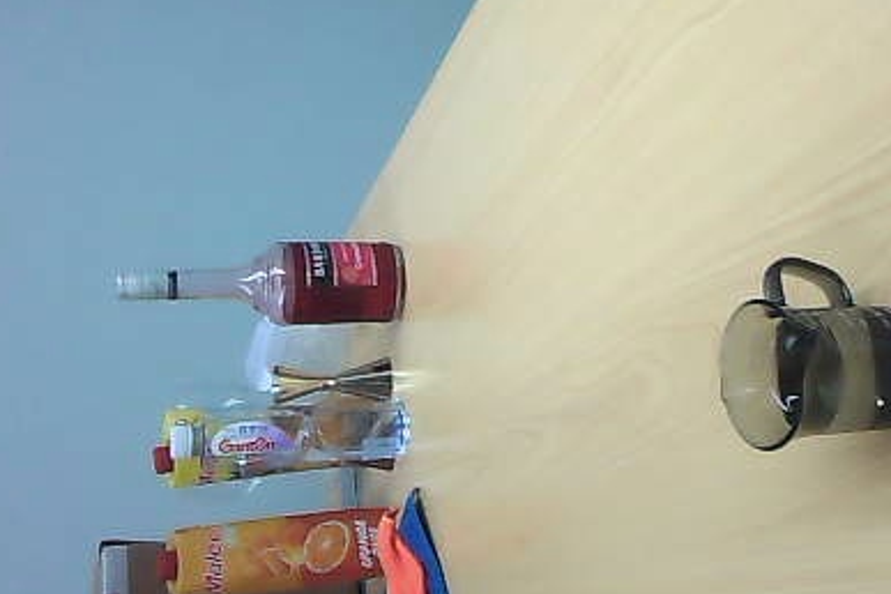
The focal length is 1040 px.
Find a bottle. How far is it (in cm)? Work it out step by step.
Position in the image: (302, 279)
Opposite edges: (116, 283), (404, 283)
Span in pixels = 404 − 116 = 288 px
Real span ≈ 29.2 cm
Distance = focal length × real span / span in pixels = 1040 × 29.2 / 288 = 105.4 cm
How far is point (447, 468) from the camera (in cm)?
100.0
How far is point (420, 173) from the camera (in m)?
1.084
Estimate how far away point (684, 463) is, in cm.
58.5
